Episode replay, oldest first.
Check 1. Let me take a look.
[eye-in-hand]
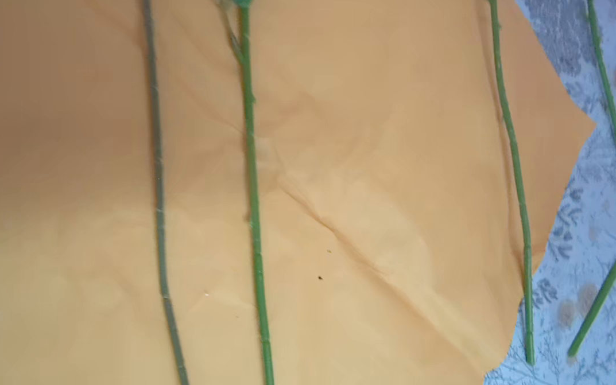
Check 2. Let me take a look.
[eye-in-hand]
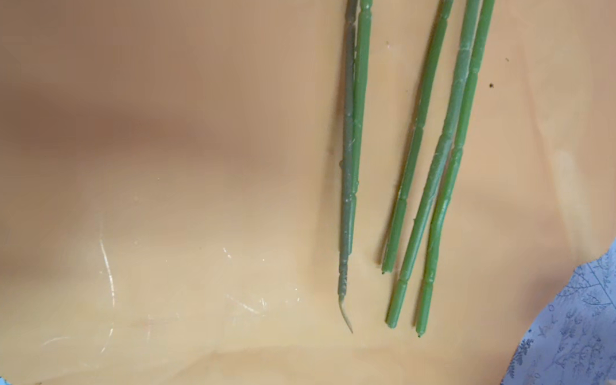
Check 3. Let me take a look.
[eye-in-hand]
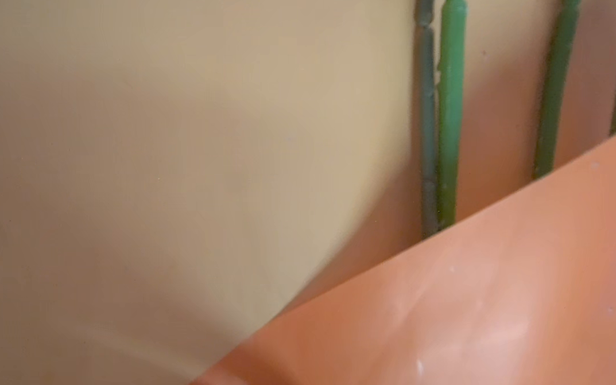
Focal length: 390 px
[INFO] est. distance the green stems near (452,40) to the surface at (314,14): 1.6 inches
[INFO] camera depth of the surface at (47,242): 2.8 inches
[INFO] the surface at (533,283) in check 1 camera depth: 14.5 inches
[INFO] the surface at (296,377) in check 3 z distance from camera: 3.6 inches
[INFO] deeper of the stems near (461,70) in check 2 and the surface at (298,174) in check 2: the stems near (461,70) in check 2
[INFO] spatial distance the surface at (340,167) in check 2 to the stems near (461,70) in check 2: 3.4 inches
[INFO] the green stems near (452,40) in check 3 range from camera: 4.1 inches
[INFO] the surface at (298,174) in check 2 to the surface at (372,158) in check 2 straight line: 1.7 inches
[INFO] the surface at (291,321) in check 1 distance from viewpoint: 9.5 inches
